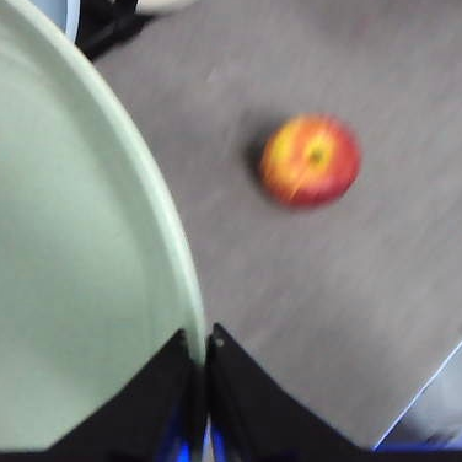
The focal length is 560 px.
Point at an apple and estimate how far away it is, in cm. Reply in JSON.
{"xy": [310, 162], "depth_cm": 40.4}
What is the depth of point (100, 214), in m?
0.14
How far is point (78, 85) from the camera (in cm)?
12.5
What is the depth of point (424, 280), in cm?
44.8
